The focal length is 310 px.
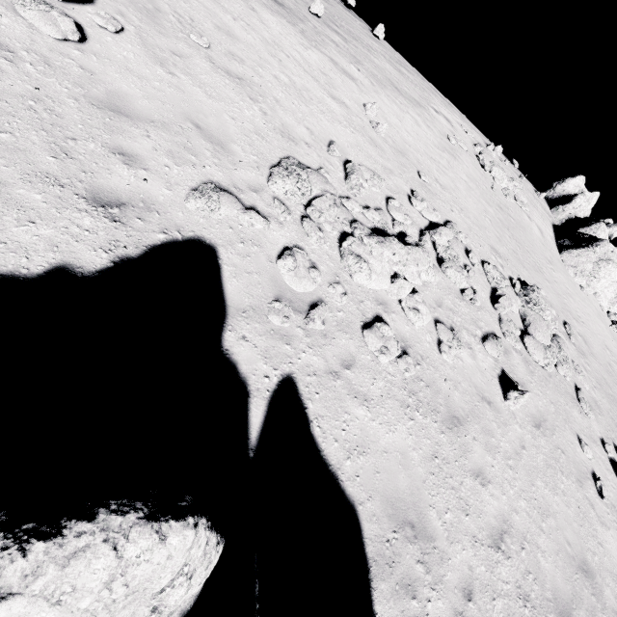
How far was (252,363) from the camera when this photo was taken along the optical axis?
4.77 meters

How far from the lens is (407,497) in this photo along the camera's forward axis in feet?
17.4

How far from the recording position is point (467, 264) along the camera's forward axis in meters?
11.0

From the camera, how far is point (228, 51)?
8.84 meters

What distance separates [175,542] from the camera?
1577mm

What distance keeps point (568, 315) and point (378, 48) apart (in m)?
17.8

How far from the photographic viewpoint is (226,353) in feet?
15.1

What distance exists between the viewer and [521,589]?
19.1 ft

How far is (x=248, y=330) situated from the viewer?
197 inches

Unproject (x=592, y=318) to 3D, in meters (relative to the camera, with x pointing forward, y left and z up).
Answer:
(17.64, -16.23, -0.58)

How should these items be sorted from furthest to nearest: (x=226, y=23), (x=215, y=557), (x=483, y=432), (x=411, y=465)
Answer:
1. (x=226, y=23)
2. (x=483, y=432)
3. (x=411, y=465)
4. (x=215, y=557)

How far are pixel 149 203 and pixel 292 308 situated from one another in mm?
2935

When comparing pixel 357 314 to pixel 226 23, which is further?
pixel 226 23

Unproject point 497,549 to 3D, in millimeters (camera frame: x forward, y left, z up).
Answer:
(5934, -3644, -4626)

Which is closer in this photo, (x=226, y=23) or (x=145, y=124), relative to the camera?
(x=145, y=124)

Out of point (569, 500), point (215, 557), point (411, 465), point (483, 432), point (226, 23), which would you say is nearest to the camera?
point (215, 557)

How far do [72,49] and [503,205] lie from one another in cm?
1894

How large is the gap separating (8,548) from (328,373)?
177 inches

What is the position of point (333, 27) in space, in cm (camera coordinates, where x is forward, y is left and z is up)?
(1532, -122, 1396)

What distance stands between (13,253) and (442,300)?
9.15m

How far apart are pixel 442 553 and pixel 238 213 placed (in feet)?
22.9

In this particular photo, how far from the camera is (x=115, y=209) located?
4.65 m
